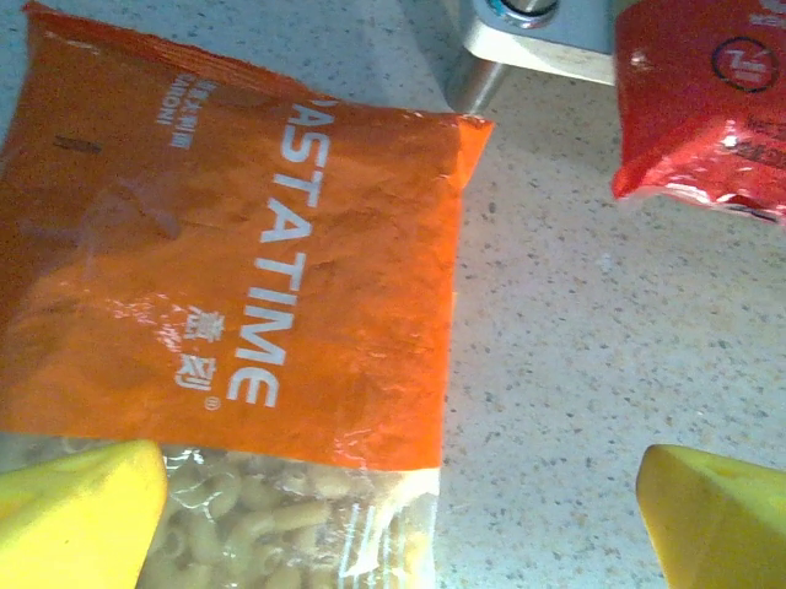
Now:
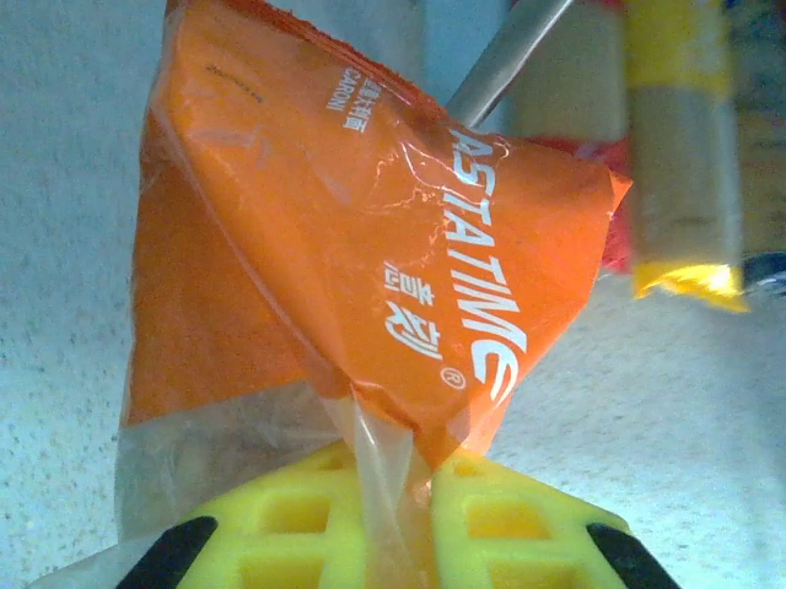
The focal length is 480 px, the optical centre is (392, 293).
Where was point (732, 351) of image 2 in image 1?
out of view
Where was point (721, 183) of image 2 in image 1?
out of view
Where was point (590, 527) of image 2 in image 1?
on the gripper
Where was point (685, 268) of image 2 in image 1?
out of view
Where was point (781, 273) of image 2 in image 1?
out of view
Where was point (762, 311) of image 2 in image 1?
out of view
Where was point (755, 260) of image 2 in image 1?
out of view
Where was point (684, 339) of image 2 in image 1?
out of view
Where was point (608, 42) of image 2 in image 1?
out of view
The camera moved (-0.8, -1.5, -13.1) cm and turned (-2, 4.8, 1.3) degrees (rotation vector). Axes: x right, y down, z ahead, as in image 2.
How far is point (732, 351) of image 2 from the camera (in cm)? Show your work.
Same point in image 1: out of view, so can't triangulate
Estimated depth ≈ 42.0 cm
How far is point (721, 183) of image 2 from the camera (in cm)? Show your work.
Same point in image 1: out of view, so can't triangulate
Estimated depth ≈ 32.4 cm
